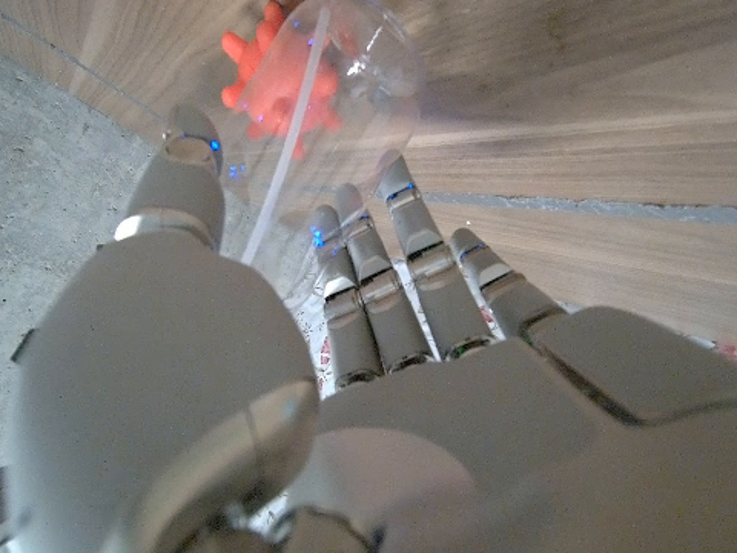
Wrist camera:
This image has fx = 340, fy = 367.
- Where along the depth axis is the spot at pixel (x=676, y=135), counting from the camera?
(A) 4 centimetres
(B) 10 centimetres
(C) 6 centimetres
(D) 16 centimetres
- D
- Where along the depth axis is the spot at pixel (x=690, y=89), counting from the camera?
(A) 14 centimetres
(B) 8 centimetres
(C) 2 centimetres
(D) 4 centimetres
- A
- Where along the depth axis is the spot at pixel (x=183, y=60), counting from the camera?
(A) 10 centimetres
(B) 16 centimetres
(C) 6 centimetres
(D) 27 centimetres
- D
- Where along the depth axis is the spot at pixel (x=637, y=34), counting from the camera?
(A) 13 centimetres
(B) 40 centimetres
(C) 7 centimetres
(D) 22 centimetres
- A
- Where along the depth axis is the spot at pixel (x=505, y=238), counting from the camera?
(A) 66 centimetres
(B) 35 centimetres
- B
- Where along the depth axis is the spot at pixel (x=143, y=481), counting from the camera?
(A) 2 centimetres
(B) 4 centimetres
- B
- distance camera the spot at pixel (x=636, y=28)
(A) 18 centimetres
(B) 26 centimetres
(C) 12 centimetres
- C
